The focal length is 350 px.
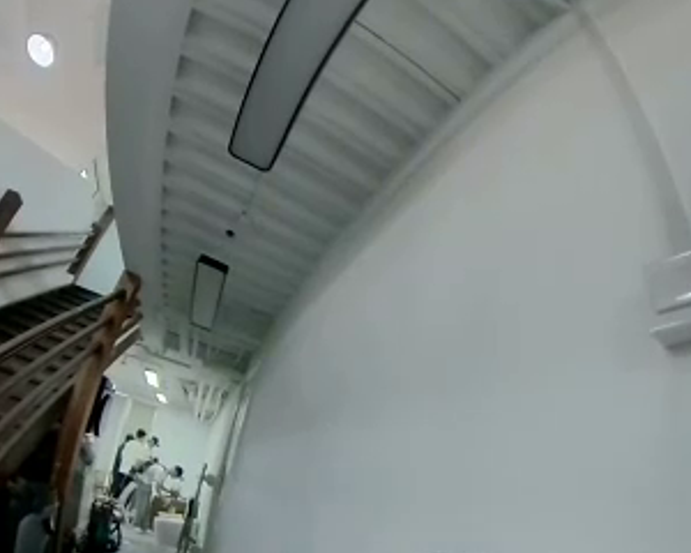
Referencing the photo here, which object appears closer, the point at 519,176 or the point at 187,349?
the point at 519,176

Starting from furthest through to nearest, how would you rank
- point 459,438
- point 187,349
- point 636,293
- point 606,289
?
point 187,349, point 459,438, point 606,289, point 636,293

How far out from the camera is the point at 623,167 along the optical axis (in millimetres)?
417

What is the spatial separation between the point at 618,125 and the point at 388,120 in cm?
121.6

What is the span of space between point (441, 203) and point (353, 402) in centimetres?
60.1

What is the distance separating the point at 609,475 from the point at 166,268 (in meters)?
3.597

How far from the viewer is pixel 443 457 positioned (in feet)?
1.555

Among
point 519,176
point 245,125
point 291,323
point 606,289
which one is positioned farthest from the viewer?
point 291,323

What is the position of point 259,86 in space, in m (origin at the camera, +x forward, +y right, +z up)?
(1.245, -0.317, 0.660)

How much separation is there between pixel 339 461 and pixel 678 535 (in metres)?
0.800

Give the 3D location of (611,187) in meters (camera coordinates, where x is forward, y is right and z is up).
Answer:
(0.421, 0.367, 0.155)

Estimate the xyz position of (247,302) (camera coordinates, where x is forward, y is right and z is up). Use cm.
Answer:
(347.3, -93.9, -23.0)

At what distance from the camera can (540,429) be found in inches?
13.27

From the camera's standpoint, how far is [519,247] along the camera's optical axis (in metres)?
0.553

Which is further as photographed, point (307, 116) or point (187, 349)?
point (187, 349)

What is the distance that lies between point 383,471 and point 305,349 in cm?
115.4

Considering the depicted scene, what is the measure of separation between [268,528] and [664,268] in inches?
61.52

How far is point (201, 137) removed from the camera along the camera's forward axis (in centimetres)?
197.4

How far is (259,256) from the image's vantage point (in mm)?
2778

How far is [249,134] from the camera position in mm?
1421

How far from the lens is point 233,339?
380.6cm

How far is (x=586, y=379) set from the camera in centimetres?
31.4
